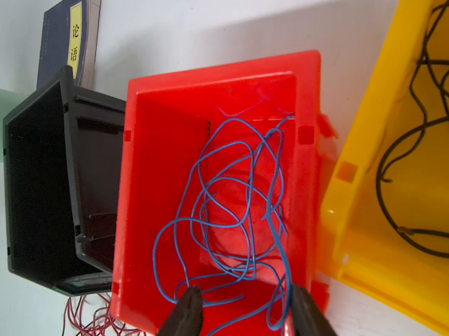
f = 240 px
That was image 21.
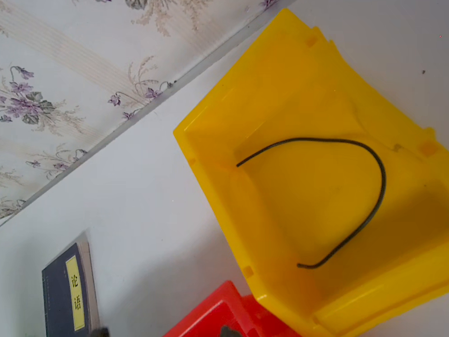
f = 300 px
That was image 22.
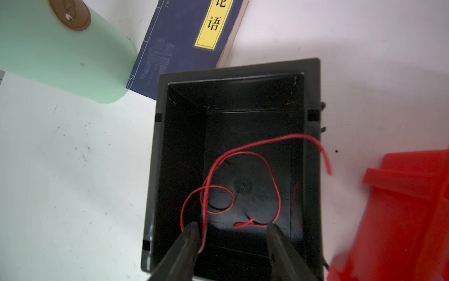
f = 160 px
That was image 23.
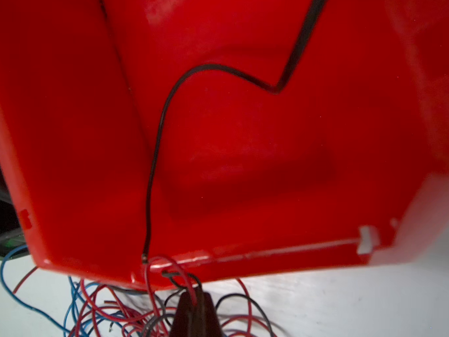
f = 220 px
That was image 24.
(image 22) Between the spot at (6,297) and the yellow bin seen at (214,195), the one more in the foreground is the yellow bin seen at (214,195).
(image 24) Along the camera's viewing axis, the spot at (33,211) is 6.7 centimetres out.
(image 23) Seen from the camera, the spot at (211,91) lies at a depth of 14.0 centimetres.
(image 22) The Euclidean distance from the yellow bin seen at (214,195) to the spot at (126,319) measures 22.9 centimetres.
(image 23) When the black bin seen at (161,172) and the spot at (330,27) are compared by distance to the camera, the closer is the black bin seen at (161,172).
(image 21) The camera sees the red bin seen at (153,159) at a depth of 17.1 centimetres.
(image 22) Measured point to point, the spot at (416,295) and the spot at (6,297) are 65.0 centimetres apart.
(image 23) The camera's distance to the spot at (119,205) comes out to 23.1 centimetres.
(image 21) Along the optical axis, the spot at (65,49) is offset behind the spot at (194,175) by 13.1 centimetres.
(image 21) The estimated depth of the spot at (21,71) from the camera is 42.6 centimetres.
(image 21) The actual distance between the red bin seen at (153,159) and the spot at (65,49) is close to 27.4 centimetres.
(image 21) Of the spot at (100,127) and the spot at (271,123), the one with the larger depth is the spot at (100,127).
